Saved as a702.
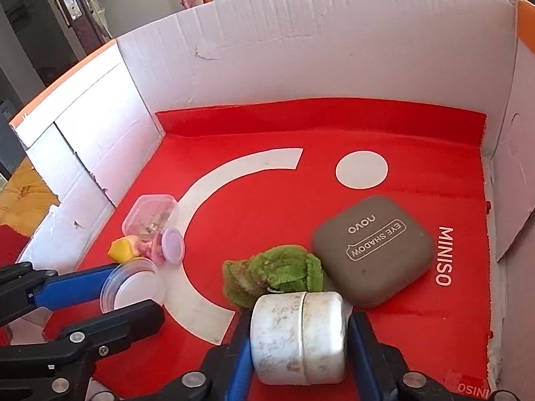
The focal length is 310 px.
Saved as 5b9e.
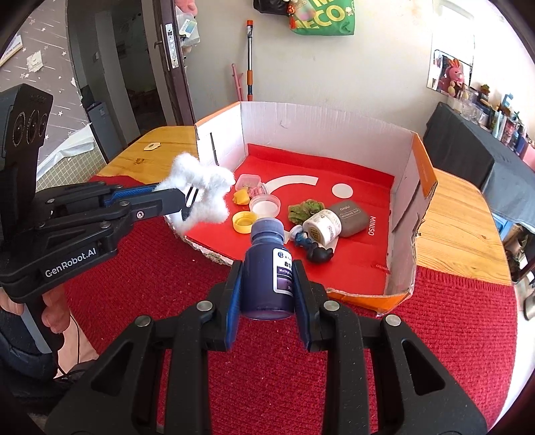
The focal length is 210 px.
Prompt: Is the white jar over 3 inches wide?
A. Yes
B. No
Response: B. No

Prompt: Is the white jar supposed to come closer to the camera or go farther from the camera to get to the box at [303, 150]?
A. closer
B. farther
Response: B. farther

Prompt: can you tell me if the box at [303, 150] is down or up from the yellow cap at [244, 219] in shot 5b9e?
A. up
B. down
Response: A. up

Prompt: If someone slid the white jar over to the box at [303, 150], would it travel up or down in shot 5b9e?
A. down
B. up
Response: B. up

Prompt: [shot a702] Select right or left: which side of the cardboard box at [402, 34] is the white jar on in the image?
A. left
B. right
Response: A. left

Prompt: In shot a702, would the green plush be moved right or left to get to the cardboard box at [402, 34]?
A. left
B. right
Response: B. right

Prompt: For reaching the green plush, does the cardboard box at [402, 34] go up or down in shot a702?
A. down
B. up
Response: A. down

